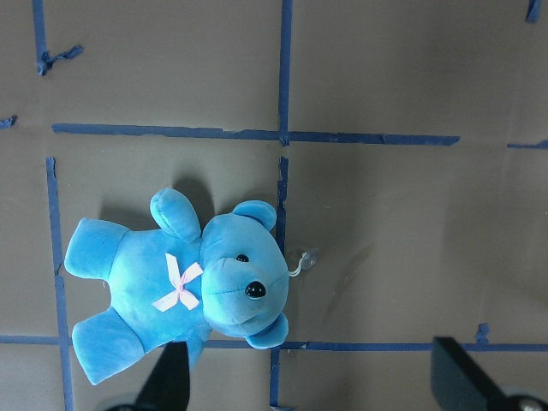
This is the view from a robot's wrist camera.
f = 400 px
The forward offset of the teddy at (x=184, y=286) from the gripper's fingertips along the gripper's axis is 0.218 m.
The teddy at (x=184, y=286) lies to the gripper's left.
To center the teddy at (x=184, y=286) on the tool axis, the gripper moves 0.103 m to the left and 0.044 m down.
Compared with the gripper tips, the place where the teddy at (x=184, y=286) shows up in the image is higher.
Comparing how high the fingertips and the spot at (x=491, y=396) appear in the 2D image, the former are higher.
